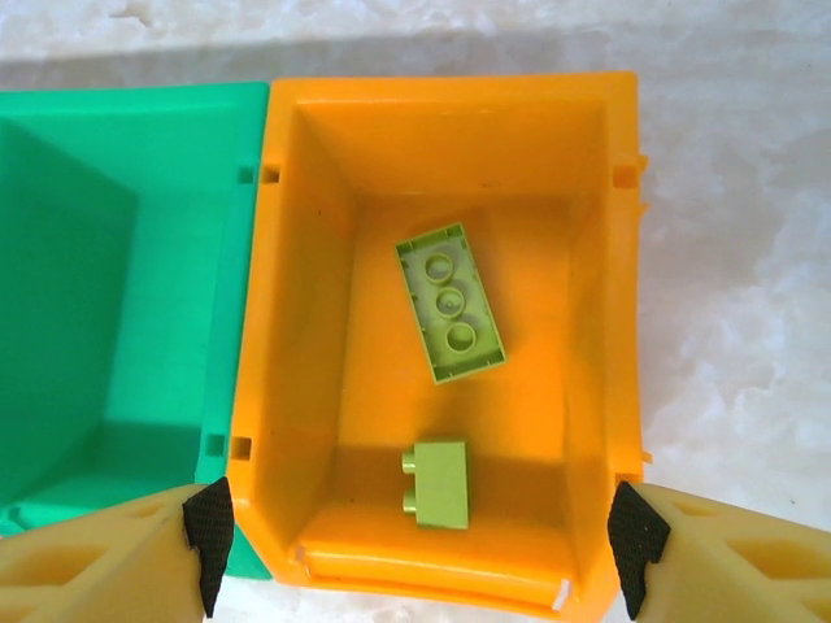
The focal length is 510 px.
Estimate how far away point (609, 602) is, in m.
0.163
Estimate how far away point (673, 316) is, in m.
0.215
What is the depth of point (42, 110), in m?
0.191
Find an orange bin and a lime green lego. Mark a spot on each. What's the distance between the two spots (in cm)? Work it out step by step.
Orange bin: at (529, 161), depth ~ 20.0 cm
Lime green lego: at (460, 336), depth ~ 21.6 cm
Difference across the image ~ 7.4 cm
Depth difference = 21.6 - 20.0 = 1.6 cm
Straight-line distance = sqrt(difference across the image**2 + depth difference**2) = sqrt(7.4**2 + 1.6**2) = 7.6 cm
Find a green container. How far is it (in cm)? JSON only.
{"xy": [127, 188], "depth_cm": 25.7}
